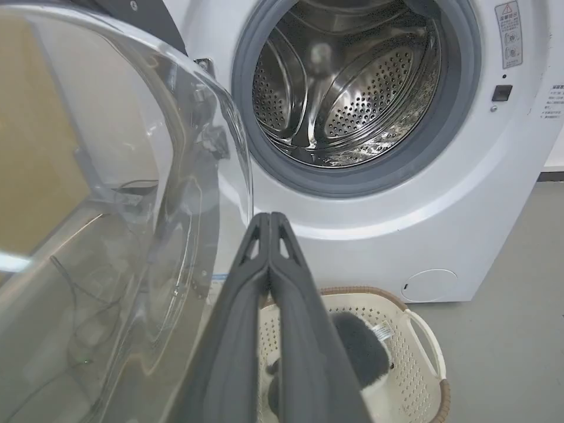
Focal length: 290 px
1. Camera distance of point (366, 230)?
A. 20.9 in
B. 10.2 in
A.
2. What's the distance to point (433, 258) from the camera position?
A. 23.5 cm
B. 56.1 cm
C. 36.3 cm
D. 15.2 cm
B.
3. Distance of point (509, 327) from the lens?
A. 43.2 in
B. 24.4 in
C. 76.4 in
B.
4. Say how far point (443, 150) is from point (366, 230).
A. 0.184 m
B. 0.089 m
A.
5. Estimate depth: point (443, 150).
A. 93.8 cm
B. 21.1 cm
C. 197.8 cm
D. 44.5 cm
D.
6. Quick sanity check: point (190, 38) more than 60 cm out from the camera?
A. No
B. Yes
A.
